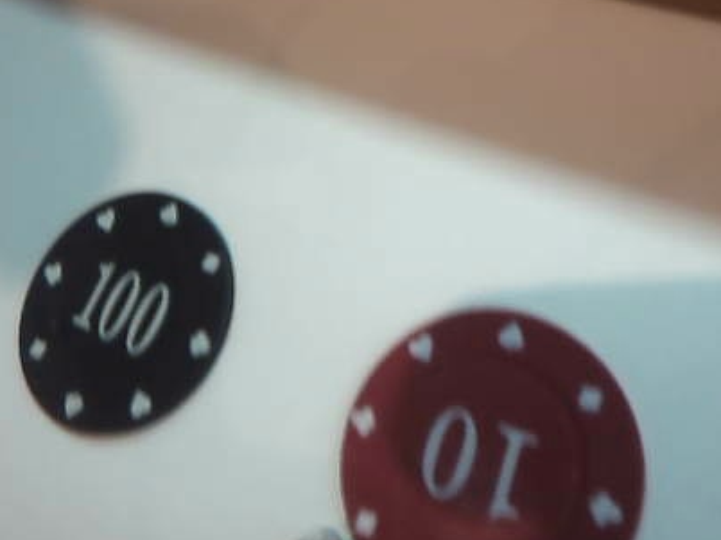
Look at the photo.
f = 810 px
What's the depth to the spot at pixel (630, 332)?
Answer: The camera is 10.3 cm from the spot at pixel (630, 332).
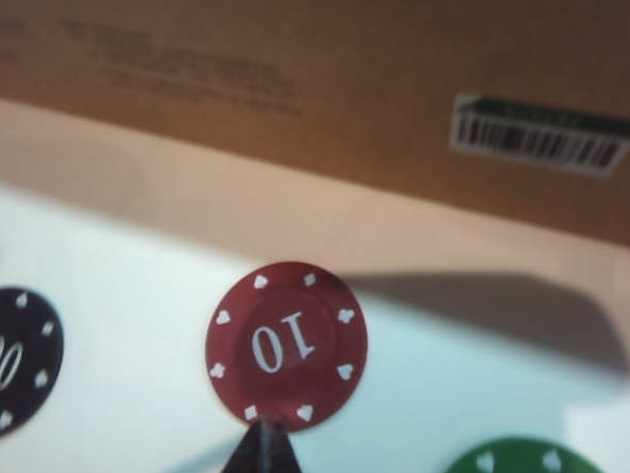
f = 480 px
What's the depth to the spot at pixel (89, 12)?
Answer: The camera is 9.4 cm from the spot at pixel (89, 12).
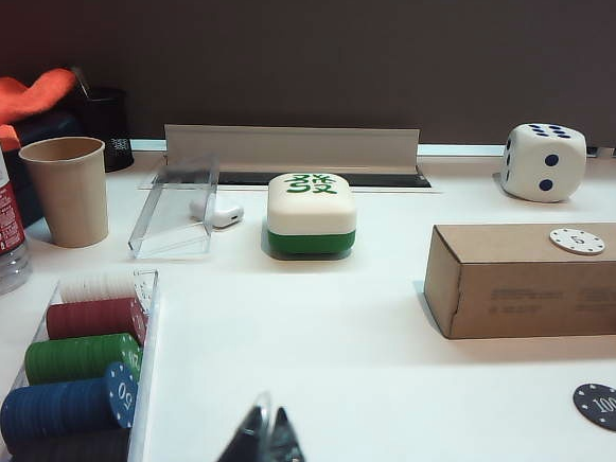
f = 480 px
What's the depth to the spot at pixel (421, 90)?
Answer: The camera is 71.5 cm from the spot at pixel (421, 90).
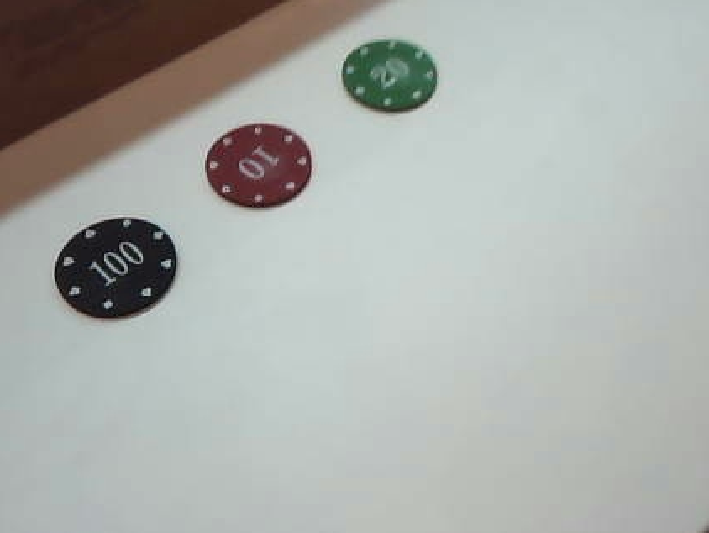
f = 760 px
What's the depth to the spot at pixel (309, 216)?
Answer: The camera is 27.4 cm from the spot at pixel (309, 216).
